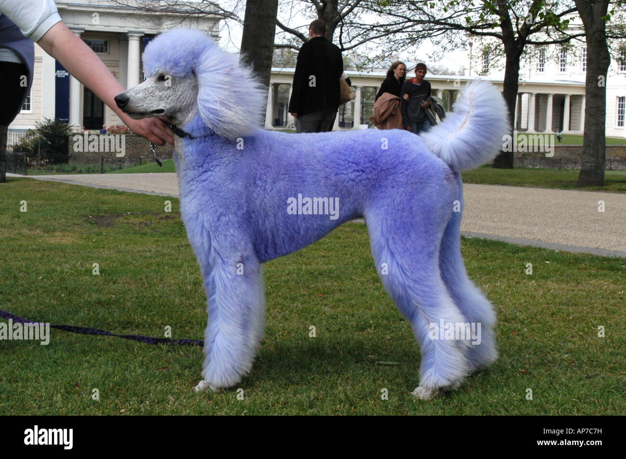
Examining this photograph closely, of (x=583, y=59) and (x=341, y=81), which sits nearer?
(x=341, y=81)

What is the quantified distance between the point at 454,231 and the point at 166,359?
1.84 m

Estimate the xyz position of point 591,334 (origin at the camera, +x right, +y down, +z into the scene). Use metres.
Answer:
(1.90, 0.71, 4.32)

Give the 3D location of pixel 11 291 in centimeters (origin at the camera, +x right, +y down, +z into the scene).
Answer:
(-254, 52, 532)

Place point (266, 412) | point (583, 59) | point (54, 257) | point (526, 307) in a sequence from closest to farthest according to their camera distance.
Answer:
1. point (266, 412)
2. point (526, 307)
3. point (54, 257)
4. point (583, 59)

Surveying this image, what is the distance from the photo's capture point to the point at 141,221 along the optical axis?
9.59 metres

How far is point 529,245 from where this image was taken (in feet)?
24.6

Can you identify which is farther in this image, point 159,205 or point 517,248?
point 159,205

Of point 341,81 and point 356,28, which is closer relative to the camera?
point 341,81

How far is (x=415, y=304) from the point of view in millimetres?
3162

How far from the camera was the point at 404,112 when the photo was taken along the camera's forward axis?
480 inches

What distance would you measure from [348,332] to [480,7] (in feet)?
57.2

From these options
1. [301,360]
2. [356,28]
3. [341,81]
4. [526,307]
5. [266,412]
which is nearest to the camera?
[266,412]

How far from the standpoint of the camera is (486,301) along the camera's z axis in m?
3.60

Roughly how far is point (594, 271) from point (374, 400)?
3.94m

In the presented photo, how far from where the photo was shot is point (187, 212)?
3.29m

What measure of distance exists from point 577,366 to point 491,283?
211 centimetres

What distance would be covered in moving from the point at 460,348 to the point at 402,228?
0.69 m

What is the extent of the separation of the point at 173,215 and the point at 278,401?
24.1 ft

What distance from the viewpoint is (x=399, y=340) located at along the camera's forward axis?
4.27m

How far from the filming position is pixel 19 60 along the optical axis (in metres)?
3.78

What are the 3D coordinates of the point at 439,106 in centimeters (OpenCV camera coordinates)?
(244, -238, 1222)

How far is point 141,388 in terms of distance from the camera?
3281mm
